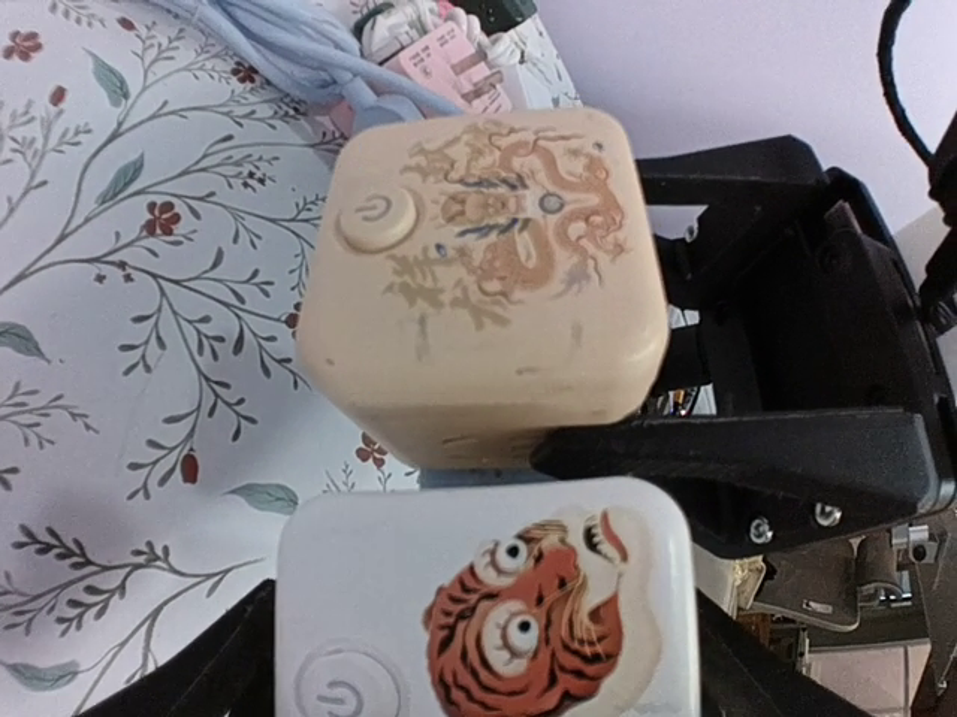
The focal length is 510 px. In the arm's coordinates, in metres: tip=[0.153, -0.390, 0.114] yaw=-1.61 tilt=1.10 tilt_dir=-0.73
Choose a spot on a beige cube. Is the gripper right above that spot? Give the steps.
Beige cube: pixel (483, 314)
Spot straight below the gripper: (230, 558)
Offset right in the picture ≈ -0.028 m, after correcting for the viewing angle (in raw pixels, the point is right of the landing spot)
Offset up in the picture ≈ 0.049 m
Picture right, in the arm's axes = (cos(yaw), sin(yaw)) = (cos(-1.61), sin(-1.61)) = (-0.039, -0.999)
Picture up, in the arm's axes = (-sin(yaw), cos(yaw)) = (0.999, -0.039)
Move = offset right × picture right + offset up × picture up = -0.028 × (-0.039, -0.999) + 0.049 × (0.999, -0.039) = (0.050, 0.026) m
Goal = tip + move = (0.153, -0.390) + (0.050, 0.026) = (0.203, -0.364) m
Distance to move = √(0.050² + 0.026²) = 0.056 m
Lined up (within 0.02 m)? 0.056 ≥ 0.02, so no
